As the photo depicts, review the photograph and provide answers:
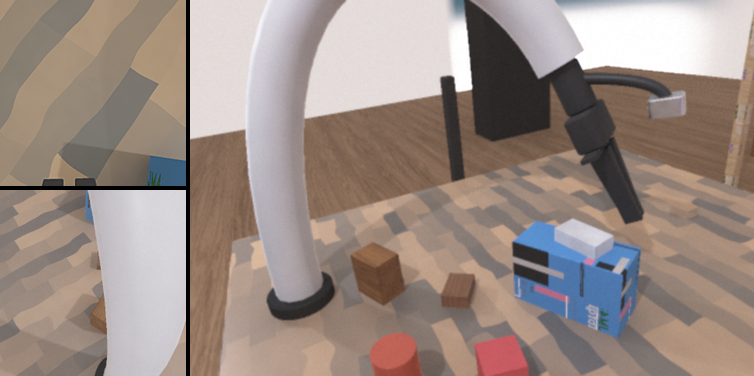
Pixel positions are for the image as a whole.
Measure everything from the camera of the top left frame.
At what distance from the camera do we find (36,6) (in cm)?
24.4

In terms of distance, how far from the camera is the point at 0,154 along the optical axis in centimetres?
21.7

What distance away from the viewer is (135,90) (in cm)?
23.9

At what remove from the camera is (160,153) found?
0.230m

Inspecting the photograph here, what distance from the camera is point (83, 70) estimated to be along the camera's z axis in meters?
0.237

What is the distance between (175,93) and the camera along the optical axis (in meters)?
0.241

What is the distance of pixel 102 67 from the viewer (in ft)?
0.786

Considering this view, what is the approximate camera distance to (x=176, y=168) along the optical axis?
0.172 m

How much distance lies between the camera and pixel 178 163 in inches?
6.76
